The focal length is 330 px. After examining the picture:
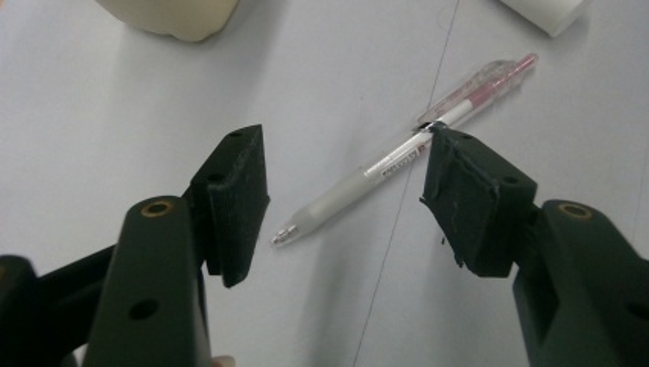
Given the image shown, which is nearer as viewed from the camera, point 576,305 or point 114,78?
point 576,305

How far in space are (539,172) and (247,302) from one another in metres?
0.146

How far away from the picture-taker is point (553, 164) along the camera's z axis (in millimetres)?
146

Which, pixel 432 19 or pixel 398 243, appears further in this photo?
pixel 432 19

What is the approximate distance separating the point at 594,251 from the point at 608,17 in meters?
0.153

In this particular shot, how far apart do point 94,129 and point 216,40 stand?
89mm

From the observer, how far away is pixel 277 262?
15.8 centimetres

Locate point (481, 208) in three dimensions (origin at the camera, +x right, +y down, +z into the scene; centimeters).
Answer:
(4.0, 0.6, 8.4)

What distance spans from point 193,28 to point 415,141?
0.130 meters

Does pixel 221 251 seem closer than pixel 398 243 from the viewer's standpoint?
Yes

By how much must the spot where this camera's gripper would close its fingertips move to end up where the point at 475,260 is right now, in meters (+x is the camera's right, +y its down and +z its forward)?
(0.035, 0.025, -0.021)

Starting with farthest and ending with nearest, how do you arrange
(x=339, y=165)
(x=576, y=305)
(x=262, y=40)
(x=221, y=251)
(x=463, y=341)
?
(x=262, y=40) > (x=339, y=165) > (x=463, y=341) > (x=221, y=251) > (x=576, y=305)

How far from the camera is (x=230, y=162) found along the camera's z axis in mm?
88

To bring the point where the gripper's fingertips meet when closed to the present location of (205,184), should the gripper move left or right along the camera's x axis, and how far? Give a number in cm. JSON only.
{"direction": "left", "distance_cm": 3.3}

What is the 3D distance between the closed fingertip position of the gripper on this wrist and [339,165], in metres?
0.056

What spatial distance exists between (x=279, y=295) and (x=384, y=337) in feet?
0.166

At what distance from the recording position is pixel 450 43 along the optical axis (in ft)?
0.550

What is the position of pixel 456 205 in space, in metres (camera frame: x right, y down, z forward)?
(0.038, 0.006, 0.096)

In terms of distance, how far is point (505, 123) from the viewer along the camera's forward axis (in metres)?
0.154

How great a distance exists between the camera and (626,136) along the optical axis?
0.470 ft

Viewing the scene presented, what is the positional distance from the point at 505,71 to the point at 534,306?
127mm

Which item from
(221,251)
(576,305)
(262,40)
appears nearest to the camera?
(576,305)

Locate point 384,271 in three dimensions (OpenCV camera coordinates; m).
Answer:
(0.027, 0.039, 0.149)

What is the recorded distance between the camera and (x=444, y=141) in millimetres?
104

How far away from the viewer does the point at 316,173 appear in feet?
0.540

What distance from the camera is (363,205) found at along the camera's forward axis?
0.515 ft

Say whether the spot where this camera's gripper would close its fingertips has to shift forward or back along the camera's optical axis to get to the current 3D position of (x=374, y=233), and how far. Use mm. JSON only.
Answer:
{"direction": "forward", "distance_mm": 46}
